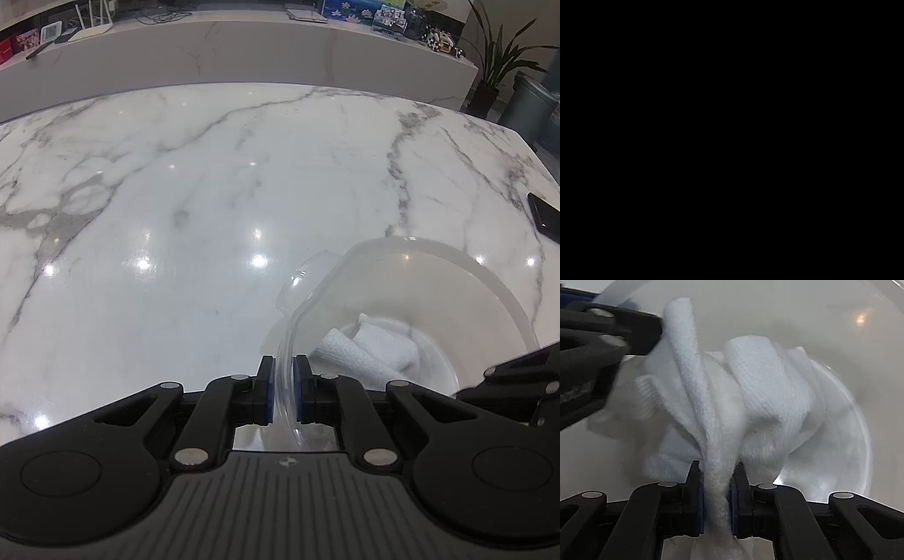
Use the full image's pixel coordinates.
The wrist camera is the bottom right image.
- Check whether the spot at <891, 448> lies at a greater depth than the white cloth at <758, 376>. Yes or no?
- yes
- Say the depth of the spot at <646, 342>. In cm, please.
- approximately 12.5 centimetres
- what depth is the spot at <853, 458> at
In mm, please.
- approximately 176 millimetres
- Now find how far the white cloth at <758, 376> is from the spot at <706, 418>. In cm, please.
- approximately 3.2 centimetres
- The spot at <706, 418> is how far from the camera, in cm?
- approximately 11.9 centimetres
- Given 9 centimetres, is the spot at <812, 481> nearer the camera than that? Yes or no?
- no
